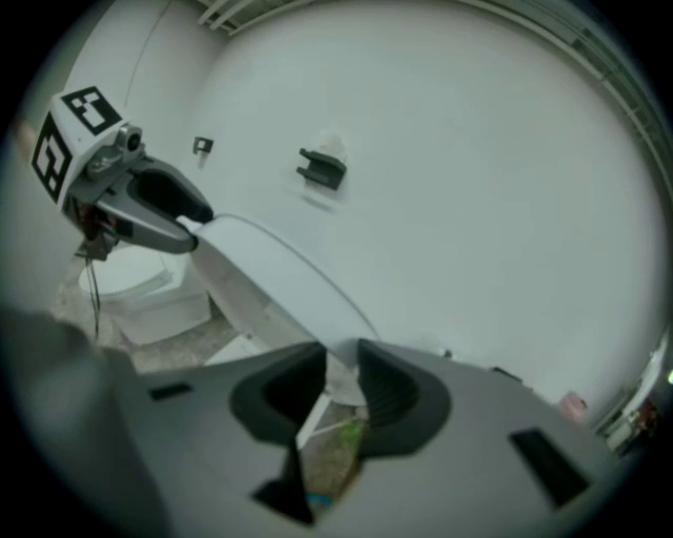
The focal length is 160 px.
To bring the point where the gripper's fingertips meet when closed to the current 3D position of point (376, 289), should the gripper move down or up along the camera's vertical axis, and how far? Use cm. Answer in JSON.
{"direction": "down", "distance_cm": 4.8}

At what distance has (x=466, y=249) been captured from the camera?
1.514ft

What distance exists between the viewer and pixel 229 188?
2.616 feet

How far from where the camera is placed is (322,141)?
0.475 metres

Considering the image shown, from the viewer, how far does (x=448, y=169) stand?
1.396 feet

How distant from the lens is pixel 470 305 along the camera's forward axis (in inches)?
19.21

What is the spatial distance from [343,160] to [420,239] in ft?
1.344

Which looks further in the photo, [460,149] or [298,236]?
[298,236]

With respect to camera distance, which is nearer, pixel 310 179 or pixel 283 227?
pixel 310 179

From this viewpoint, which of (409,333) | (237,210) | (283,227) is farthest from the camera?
(237,210)

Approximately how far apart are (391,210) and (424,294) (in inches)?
13.17

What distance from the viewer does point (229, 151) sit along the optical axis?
2.453 ft

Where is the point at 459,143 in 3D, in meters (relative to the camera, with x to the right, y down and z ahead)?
(0.410, -0.419, 0.386)

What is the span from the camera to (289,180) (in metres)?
0.643

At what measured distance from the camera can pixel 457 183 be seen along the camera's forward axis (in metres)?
0.425

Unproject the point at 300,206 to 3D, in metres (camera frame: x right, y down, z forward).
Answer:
(-0.176, -0.252, 0.653)

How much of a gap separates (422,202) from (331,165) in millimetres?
344

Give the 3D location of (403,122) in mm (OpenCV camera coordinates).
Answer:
(228, -516, 434)

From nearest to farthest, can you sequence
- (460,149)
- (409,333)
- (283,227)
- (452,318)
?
1. (460,149)
2. (452,318)
3. (409,333)
4. (283,227)

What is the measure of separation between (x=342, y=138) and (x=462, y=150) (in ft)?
1.461

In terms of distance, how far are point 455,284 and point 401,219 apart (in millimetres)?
312

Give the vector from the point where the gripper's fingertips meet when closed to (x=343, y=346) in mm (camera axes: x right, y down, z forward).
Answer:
(9, 7, 1)

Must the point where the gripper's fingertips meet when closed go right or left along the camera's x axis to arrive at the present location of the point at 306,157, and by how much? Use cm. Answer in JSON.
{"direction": "left", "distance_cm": 12.5}

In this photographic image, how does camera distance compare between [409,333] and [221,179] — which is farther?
[221,179]

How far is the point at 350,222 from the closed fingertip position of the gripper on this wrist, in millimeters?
531

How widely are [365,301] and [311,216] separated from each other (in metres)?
0.419

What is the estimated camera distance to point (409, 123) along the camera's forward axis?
42.8cm
